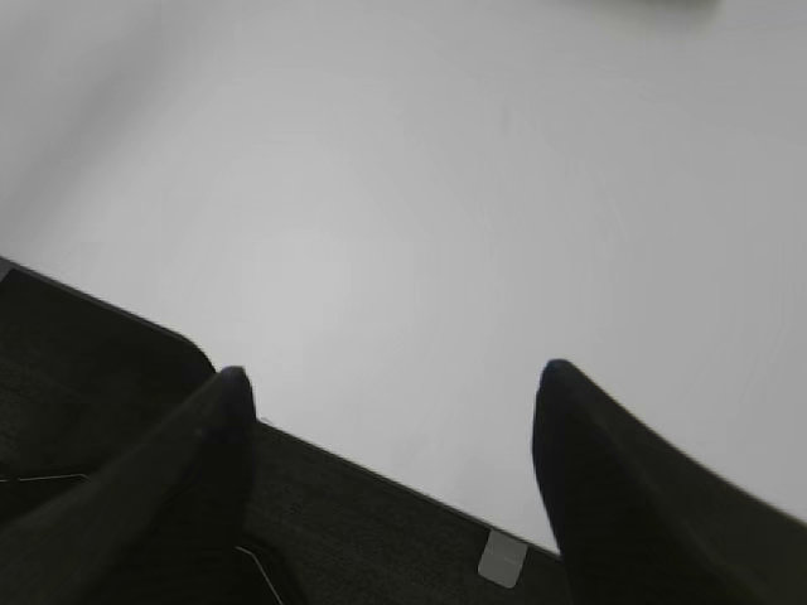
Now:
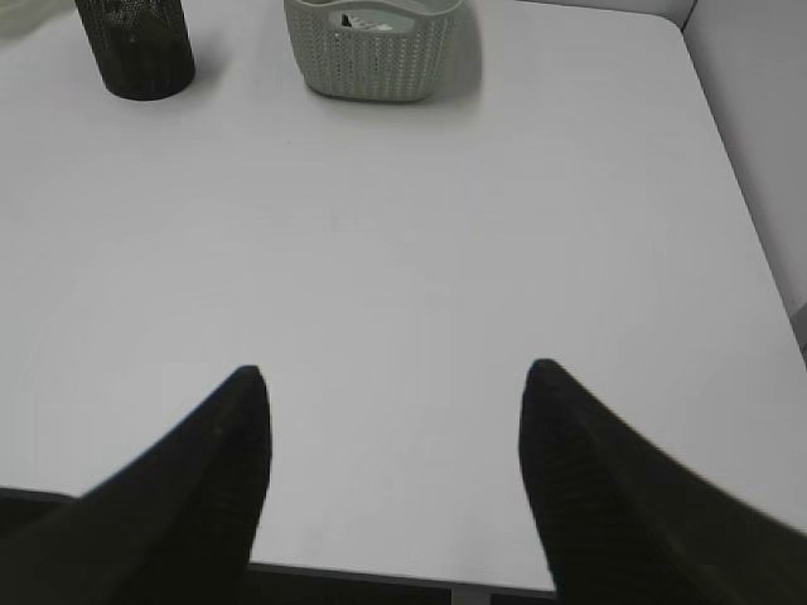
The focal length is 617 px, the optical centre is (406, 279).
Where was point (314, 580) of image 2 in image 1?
[398, 491]
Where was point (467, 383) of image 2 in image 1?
[608, 344]
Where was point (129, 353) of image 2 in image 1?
[270, 211]
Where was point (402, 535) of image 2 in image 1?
[496, 480]
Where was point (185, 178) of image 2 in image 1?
[362, 28]
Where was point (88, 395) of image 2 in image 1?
[225, 244]
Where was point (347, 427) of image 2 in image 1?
[467, 353]
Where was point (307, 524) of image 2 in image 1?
[404, 438]
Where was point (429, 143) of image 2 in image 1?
[644, 44]
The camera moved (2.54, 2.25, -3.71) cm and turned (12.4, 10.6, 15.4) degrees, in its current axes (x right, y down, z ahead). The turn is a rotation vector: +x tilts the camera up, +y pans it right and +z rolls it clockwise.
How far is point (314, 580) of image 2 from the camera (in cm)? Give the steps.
Same point in image 1: (398, 491)
Lens distortion: small
Corrected for the turn = (398, 491) rotated by (-12.4, -10.6, -15.4) degrees = (360, 667)
Parallax in y = 667 − 580 = 87 px
Pixels from centre = 667 − 279 = 388 px
Depth = (focal length × move down − pixels from centre × move ahead) ÷ parallax = (617 × 2.25 − 388 × (-3.71)) ÷ 87 = (1388.25 − (-1439.48)) ÷ 87 = 2827.73 ÷ 87 = 32.5 cm
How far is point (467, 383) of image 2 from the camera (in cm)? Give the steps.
Same point in image 1: (608, 344)
Lens distortion: small
Corrected for the turn = (608, 344) rotated by (-12.4, -10.6, -15.4) degrees = (521, 435)
Parallax in x = 521 − 467 = 54 px
Pixels from centre = 521 − 406 = 115 px
Depth = (focal length × move right − pixels from centre × move ahead) ÷ parallax = (617 × 2.54 − 115 × (-3.71)) ÷ 54 = (1567.18 − (-426.65)) ÷ 54 = 1993.83 ÷ 54 = 36.9 cm
